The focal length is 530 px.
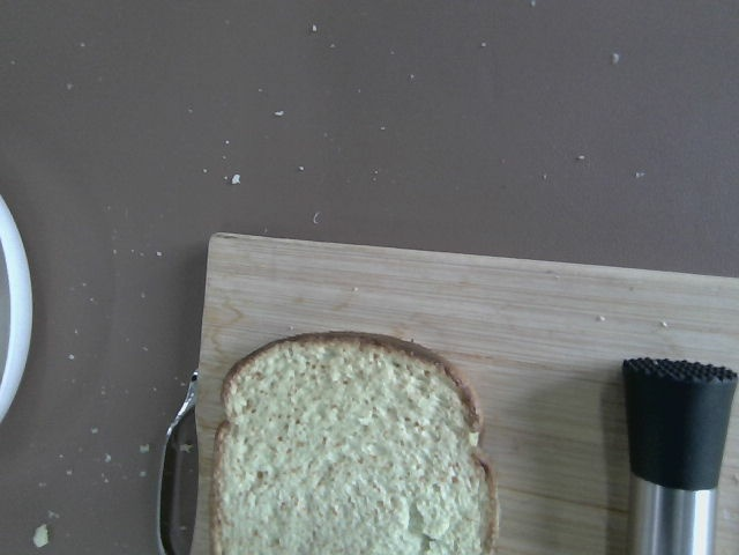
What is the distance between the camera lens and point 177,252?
0.262 metres

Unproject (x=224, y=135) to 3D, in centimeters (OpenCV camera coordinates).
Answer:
(-7.0, -6.7, 25.5)

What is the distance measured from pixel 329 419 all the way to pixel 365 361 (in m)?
0.026

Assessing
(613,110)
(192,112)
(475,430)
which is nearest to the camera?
(475,430)

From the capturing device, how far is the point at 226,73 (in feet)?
0.836

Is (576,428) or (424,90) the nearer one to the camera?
(576,428)

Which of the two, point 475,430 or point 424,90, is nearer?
point 475,430

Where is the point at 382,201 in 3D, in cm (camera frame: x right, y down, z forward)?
(0.5, -3.3, 23.5)

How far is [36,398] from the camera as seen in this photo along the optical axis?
284 millimetres

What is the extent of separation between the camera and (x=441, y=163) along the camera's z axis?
22.9 cm

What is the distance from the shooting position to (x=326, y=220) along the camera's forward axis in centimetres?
24.2

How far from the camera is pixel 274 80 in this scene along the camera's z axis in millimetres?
249

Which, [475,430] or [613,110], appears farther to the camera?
[613,110]

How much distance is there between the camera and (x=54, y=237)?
0.921 ft

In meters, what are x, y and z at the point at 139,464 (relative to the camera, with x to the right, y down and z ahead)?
(-0.116, 0.094, 0.267)

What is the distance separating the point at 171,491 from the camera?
26.1 centimetres

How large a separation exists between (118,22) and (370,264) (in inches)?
7.29

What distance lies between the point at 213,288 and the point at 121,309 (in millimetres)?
66

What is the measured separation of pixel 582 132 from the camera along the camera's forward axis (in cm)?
21.4

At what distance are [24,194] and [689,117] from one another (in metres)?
0.319

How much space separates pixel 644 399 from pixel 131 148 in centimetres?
25.2

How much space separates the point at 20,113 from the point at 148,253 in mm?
111

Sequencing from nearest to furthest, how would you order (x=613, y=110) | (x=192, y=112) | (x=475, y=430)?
(x=475, y=430) < (x=613, y=110) < (x=192, y=112)
